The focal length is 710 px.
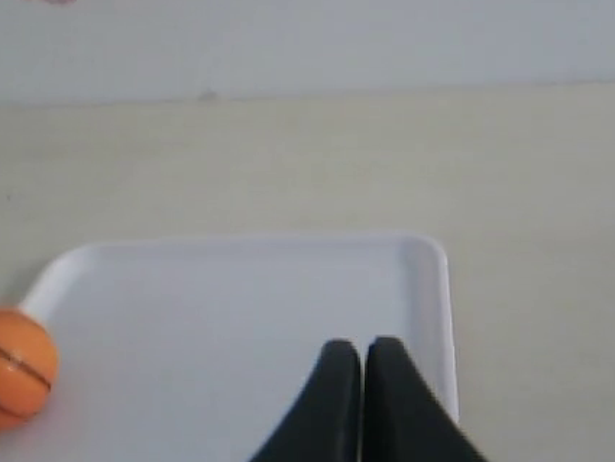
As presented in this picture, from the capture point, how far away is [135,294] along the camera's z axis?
46.3 cm

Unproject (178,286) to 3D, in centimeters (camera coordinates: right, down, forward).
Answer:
(-8.1, 3.5, 46.4)

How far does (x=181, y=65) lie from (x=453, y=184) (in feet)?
0.995

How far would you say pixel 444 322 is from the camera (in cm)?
39.5

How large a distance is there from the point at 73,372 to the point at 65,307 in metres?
0.060

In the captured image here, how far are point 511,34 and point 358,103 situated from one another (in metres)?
0.152

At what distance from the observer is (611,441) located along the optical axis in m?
0.326

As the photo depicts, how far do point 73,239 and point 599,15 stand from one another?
18.49 inches

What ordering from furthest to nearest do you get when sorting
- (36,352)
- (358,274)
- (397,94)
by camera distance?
(397,94)
(358,274)
(36,352)

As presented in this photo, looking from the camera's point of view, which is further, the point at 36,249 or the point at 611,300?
the point at 36,249

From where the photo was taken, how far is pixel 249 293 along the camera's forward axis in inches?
17.65

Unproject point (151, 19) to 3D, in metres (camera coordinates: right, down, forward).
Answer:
(-0.142, -0.193, 0.661)

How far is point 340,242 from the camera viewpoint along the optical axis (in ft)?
1.568

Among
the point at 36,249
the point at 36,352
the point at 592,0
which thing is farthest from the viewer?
the point at 592,0

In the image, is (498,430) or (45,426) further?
(45,426)

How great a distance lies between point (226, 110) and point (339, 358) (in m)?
0.593

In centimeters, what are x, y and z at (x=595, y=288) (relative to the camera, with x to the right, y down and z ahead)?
(16.9, 3.4, 41.0)

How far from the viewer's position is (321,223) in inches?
19.81

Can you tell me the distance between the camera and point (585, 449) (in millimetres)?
324

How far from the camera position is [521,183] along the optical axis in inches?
20.14

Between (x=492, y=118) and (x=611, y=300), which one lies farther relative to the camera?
(x=492, y=118)

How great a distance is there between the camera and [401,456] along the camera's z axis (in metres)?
0.081

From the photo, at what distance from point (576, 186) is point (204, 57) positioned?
1.190 feet
